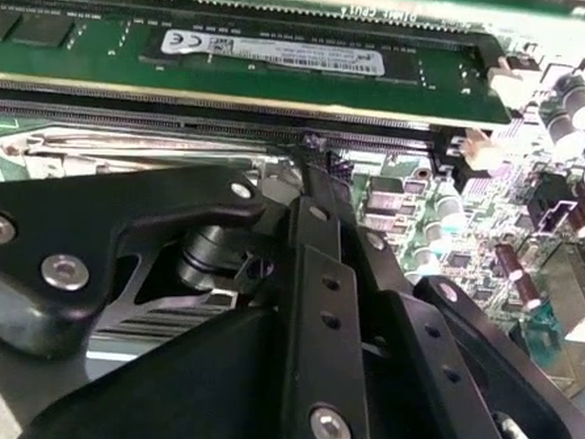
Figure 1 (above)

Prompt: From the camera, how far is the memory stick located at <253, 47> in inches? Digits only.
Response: 4.4

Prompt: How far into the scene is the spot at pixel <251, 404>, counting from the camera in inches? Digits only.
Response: 2.8

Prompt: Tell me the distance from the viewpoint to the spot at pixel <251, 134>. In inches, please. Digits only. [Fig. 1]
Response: 5.8

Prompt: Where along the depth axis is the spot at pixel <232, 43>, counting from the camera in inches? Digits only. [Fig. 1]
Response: 4.4

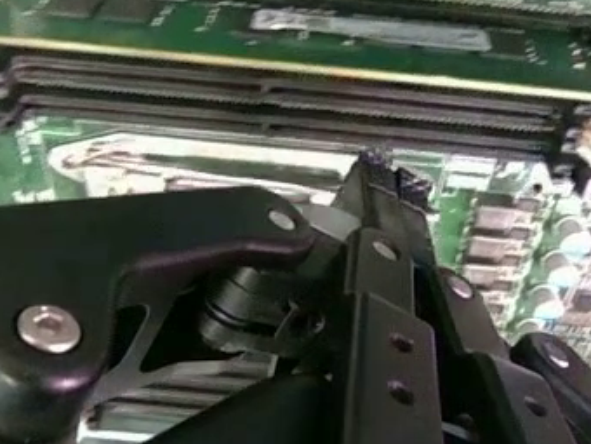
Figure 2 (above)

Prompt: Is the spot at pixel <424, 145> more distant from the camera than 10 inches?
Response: nope

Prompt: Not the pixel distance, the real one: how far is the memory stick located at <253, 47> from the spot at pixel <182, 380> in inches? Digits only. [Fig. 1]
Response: 2.9

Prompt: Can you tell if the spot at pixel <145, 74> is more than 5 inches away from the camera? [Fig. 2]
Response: yep

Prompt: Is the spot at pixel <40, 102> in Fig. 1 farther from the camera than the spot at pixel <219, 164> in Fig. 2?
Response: nope

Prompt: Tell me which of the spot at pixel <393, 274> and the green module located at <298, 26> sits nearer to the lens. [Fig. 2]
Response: spot at pixel <393, 274>

